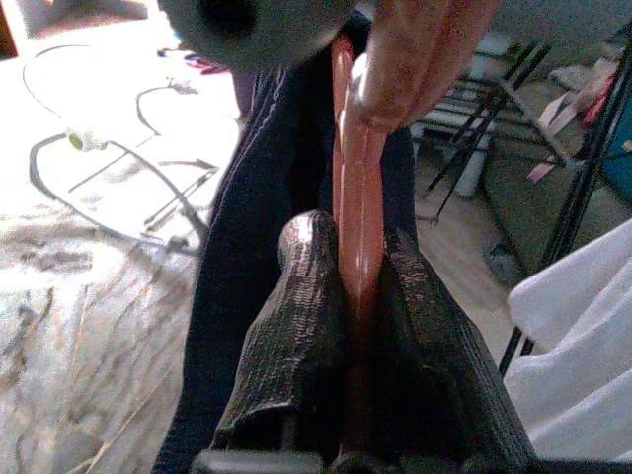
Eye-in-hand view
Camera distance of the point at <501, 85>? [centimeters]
The depth is 95.4cm.
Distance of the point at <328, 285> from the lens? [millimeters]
Maybe 66mm.
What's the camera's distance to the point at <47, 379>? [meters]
About 0.802m from the camera.
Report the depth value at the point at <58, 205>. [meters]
Its depth is about 1.138m.
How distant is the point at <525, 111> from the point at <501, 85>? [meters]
About 0.137m.
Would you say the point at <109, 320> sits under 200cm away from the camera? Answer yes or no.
Yes
